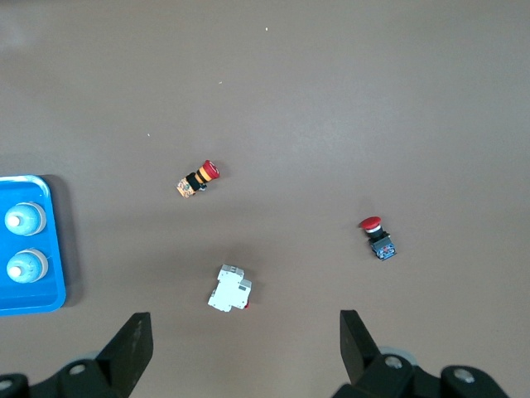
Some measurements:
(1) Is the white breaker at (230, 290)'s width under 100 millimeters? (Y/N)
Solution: Y
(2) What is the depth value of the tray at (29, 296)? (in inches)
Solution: 25 inches from the camera.
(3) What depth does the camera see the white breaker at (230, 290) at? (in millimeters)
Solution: That's 596 millimeters.
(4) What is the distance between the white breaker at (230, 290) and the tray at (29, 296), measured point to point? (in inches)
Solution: Estimated: 16 inches.
